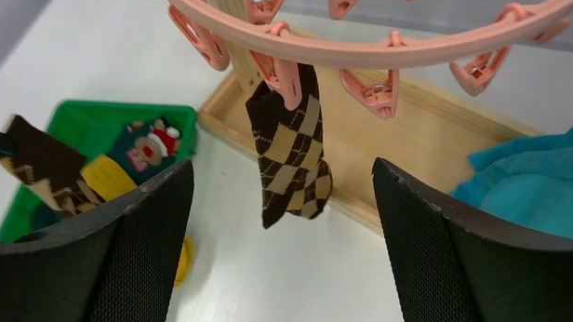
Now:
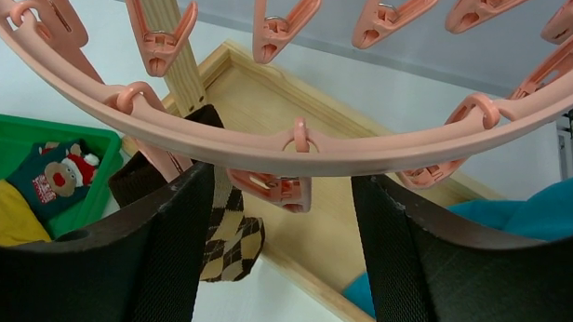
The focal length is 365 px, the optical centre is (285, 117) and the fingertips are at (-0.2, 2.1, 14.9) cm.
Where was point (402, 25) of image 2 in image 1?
out of view
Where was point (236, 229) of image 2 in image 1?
[316, 162]
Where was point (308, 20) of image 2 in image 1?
out of view
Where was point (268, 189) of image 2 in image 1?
[365, 96]
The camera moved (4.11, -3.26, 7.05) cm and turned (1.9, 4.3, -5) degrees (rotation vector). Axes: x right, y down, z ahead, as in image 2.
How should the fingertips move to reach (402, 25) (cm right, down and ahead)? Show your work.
Same point in image 1: out of view, so can't triangulate
Depth by eye ≈ 19.5 cm
Right of the camera = (x − centre x) × depth / focal length = (402 − 285) × 19.5 / 365 = 6.3 cm
Down from the camera = (y − centre y) × depth / focal length = (25 − 117) × 19.5 / 365 = -4.9 cm
Offset = (right, down, depth) − fingertips = (6.3, -4.9, 19.5) − (-0.2, 2.1, 14.9) = (6.5, -7.0, 4.6) cm
Between the fingers? no
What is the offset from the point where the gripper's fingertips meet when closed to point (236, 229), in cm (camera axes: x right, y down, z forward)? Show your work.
Same point in image 1: (316, 162)
Lens distortion: small
Without the rotation = (316, 162) rotated by (-1.9, -4.3, 5) degrees = (284, 176)
Disparity in y = 176 − 229 = -53 px
Pixels from centre = 176 − 117 = 59 px
Depth = (focal length × move down − pixels from centre × move ahead) / disparity = (365 × (-3.26) − 59 × 7.05) / (-53) = (-1189.9 − 415.95) / (-53) = -1605.85 / (-53) = 30.3 cm
Right of the camera = (x − centre x) × depth / focal length = (236 − 285) × 30.3 / 365 = -4.1 cm
Down from the camera = (y − centre y) × depth / focal length = (229 − 117) × 30.3 / 365 = 9.3 cm
Offset = (right, down, depth) − fingertips = (-4.1, 9.3, 30.3) − (-0.2, 2.1, 14.9) = (-3.9, 7.2, 15.4) cm
Between the fingers? no
